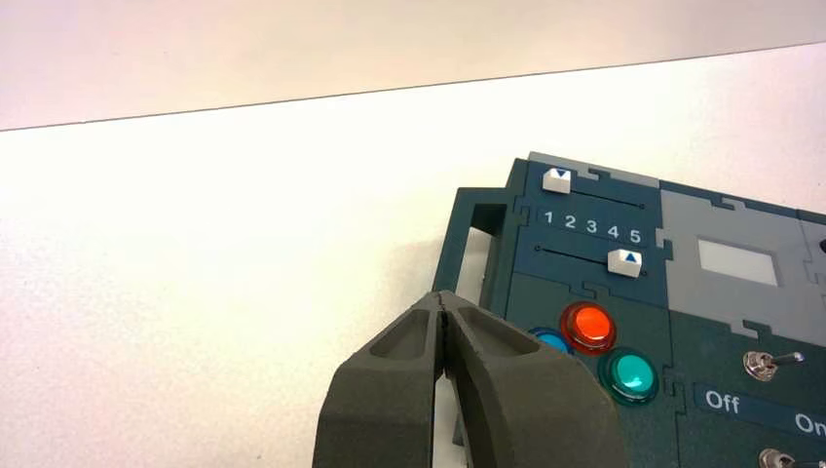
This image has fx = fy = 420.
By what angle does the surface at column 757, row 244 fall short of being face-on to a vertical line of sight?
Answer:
1 deg.
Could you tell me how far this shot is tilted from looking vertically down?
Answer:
31 deg.
